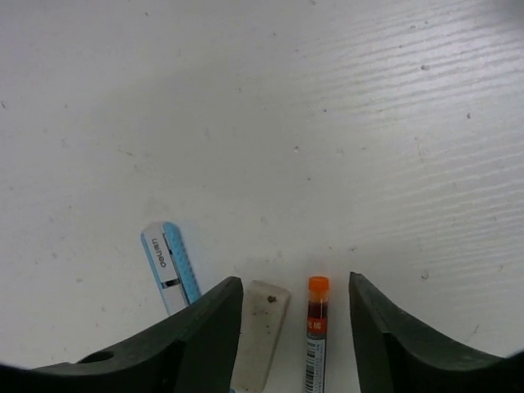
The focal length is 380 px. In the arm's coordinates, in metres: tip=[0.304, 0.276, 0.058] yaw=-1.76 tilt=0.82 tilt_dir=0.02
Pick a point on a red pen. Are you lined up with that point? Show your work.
Red pen: at (319, 283)
Where the gripper would land if it went straight down: (312, 269)
Gap right in the image ≈ 0.004 m
Gap up in the image ≈ -0.005 m
Image right, in the arm's axes = (cos(yaw), sin(yaw)) = (cos(-1.76), sin(-1.76)) = (-0.188, -0.982)
Image up, in the arm's axes = (-sin(yaw), cos(yaw)) = (0.982, -0.188)
Move = gap right · image right + gap up · image up = 0.004 · (-0.188, -0.982) + (-0.005) · (0.982, -0.188) = (-0.006, -0.003) m
New position = tip + move = (0.304, 0.276) + (-0.006, -0.003) = (0.298, 0.273) m
Length of the move = √((-0.006)² + (-0.003)²) = 0.007 m
Lined up (within 0.02 m)? 0.007 < 0.02, so yes
